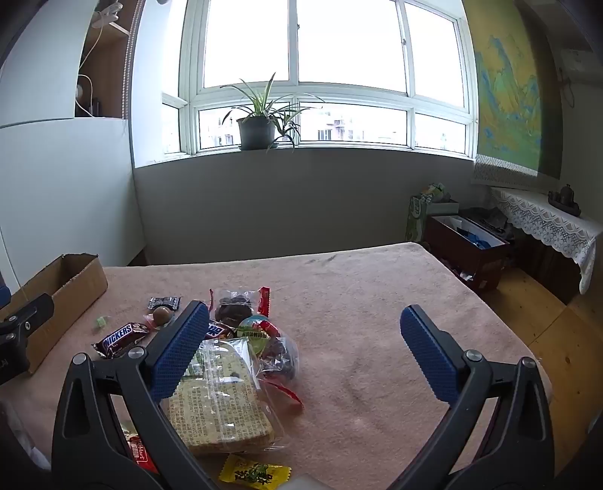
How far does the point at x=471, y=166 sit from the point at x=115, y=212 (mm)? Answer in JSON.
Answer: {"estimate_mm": 1499}
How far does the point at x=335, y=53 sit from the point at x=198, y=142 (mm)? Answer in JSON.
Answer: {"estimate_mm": 1156}
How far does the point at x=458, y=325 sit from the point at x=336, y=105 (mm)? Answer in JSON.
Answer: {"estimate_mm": 1572}
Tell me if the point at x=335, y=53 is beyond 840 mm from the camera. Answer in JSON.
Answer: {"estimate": true}
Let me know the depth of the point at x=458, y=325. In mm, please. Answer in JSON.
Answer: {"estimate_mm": 230}
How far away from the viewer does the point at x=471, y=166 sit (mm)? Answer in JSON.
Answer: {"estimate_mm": 866}
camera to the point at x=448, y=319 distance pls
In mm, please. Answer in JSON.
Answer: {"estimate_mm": 245}
